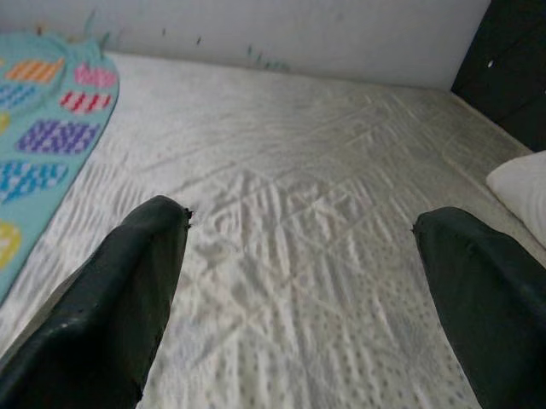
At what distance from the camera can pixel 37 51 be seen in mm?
1036

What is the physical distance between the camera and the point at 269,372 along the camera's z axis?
411mm

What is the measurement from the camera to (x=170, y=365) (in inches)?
15.82

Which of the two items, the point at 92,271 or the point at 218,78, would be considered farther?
the point at 218,78

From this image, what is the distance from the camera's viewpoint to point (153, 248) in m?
0.076

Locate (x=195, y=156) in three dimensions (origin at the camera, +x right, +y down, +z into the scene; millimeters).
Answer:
(-170, -95, 762)

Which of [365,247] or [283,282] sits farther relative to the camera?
[365,247]

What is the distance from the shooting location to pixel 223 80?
1.145 metres

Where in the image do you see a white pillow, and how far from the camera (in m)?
(520, 188), 0.766 m

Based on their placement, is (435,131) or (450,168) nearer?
(450,168)

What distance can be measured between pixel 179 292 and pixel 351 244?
301mm

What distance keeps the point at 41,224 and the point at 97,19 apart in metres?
0.920

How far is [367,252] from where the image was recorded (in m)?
0.602

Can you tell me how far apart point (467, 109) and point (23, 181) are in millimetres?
1371

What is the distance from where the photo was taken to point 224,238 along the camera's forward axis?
22.69 inches

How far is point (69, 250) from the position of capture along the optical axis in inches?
20.07

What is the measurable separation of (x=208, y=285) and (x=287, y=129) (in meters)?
0.552

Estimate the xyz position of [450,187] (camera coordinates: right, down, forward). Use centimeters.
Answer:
(42.4, -2.8, 83.2)
